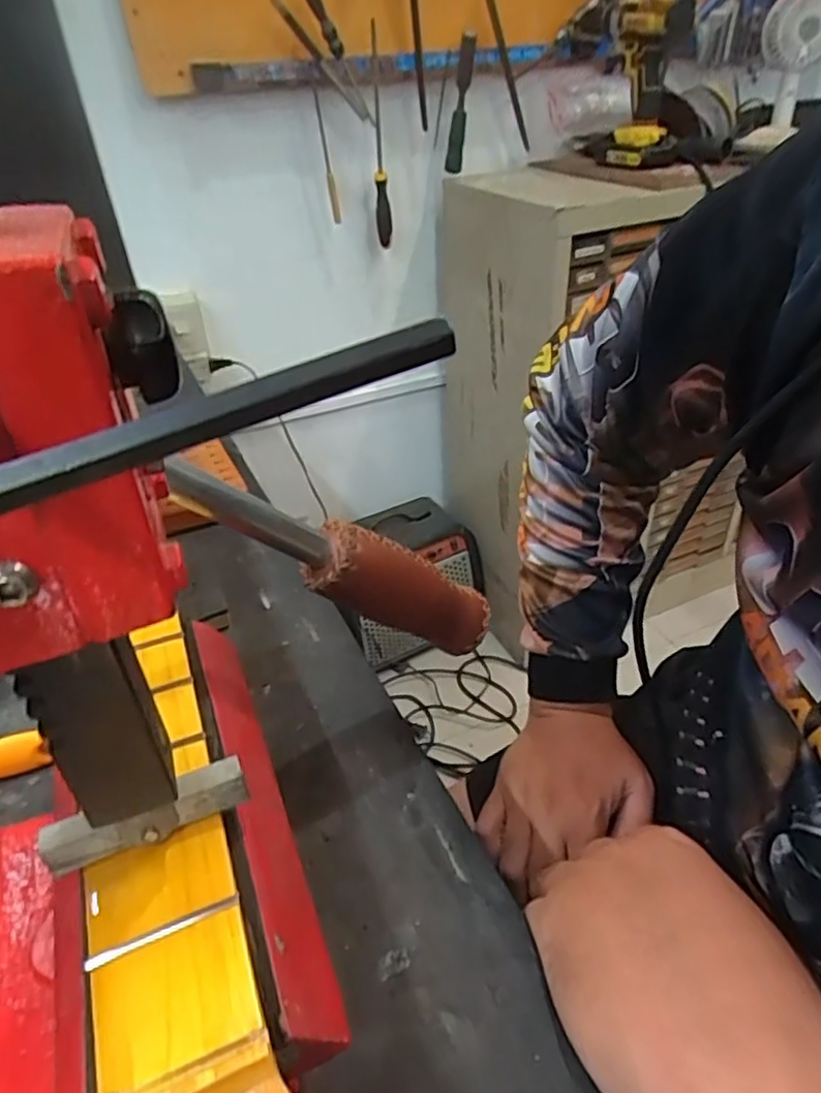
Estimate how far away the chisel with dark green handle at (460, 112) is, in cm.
105.0
